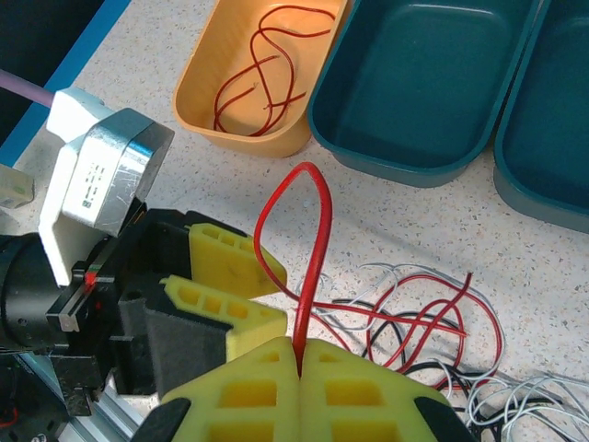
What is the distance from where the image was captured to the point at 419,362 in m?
0.315

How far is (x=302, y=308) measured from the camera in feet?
0.293

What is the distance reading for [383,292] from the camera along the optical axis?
0.342 meters

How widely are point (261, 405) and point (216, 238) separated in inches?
5.76

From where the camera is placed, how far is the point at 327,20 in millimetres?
450

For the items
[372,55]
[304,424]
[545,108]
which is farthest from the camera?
[372,55]

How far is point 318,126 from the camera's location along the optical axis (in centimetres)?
35.3

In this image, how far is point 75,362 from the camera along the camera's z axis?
0.478 ft

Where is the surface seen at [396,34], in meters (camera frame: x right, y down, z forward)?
(0.117, -0.221, 0.416)

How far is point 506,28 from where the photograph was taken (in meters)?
0.374

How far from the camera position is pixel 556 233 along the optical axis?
315mm

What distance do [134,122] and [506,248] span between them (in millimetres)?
317

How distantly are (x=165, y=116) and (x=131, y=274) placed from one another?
1.233 ft

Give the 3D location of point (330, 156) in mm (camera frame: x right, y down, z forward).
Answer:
(39, -76, 400)

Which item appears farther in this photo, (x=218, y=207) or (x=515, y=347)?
(x=218, y=207)

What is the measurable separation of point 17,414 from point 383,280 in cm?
43.5

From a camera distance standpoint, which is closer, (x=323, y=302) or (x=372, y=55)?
(x=323, y=302)
